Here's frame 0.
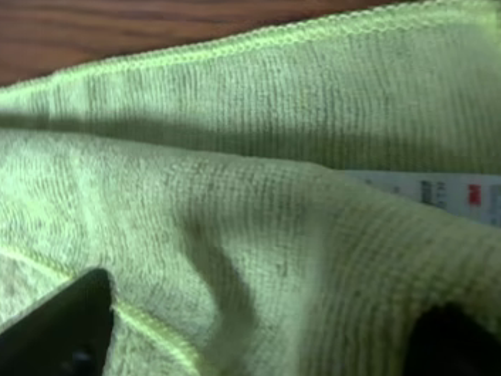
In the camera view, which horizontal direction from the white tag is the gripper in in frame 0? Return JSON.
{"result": "left"}
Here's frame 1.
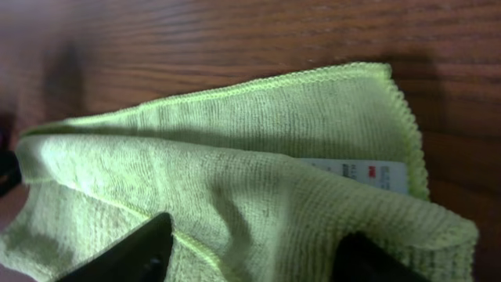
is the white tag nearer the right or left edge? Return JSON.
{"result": "right"}
